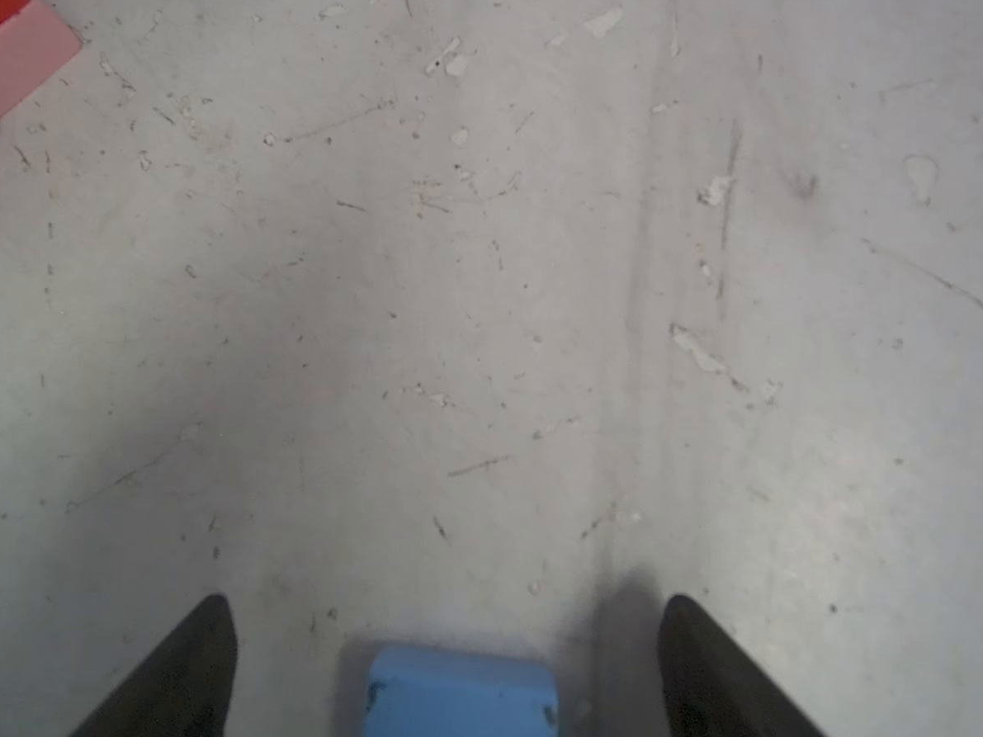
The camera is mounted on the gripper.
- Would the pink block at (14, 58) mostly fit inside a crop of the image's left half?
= yes
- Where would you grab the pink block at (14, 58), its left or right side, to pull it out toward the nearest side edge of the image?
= left
